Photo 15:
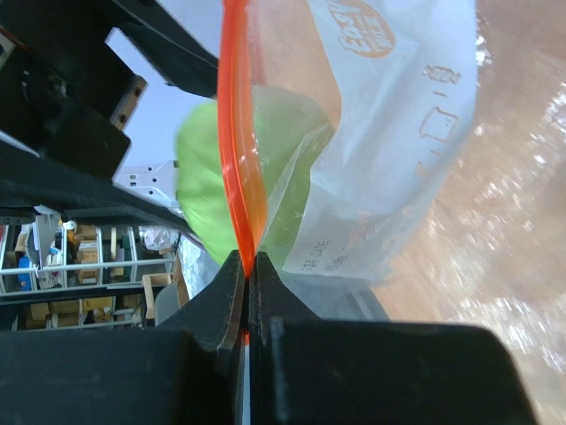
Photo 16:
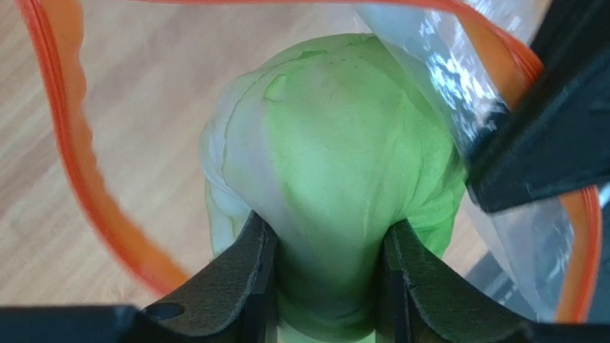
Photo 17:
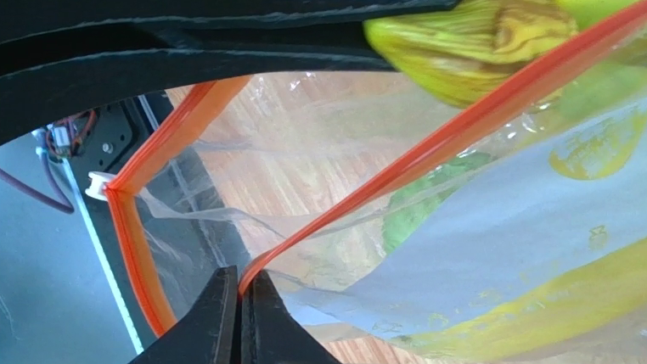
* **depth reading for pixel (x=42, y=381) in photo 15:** 3.0cm
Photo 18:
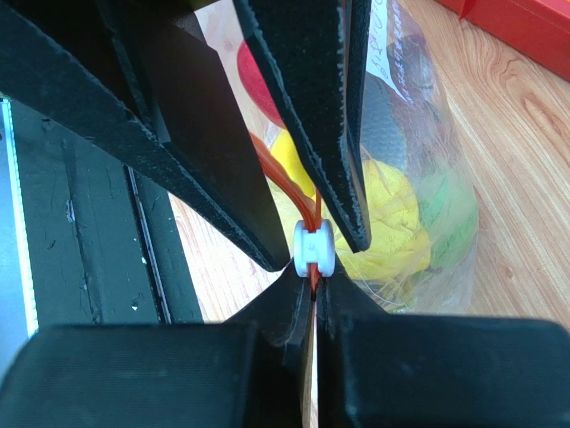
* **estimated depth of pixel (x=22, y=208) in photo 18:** 43.5cm
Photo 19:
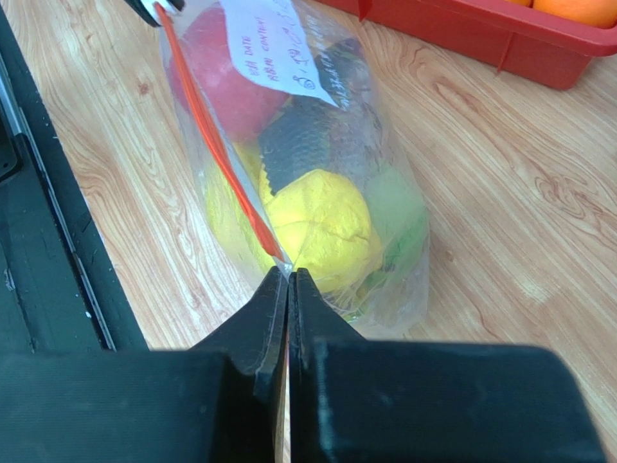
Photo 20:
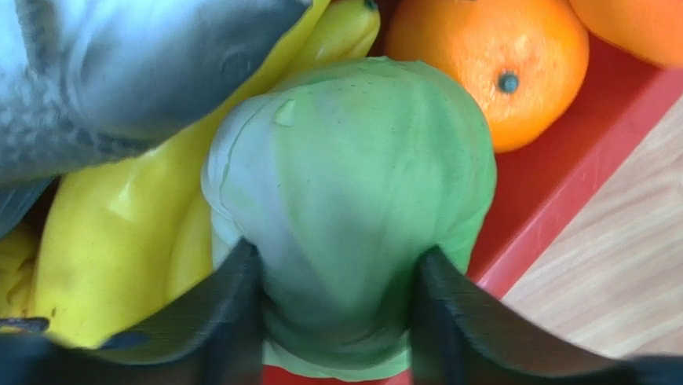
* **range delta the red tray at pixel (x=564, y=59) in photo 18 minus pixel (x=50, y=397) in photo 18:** 28.6cm
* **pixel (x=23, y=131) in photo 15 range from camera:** 15.9cm
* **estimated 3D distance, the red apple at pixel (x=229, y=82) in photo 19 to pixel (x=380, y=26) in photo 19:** 28.8cm
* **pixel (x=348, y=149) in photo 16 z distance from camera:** 11.5cm
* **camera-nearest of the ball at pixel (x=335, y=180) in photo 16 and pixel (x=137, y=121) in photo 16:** The ball at pixel (x=335, y=180) in photo 16
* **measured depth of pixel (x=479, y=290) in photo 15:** 31.6cm
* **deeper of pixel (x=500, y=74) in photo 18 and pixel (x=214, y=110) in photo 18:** Pixel (x=500, y=74) in photo 18
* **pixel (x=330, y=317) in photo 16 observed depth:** 12.2cm
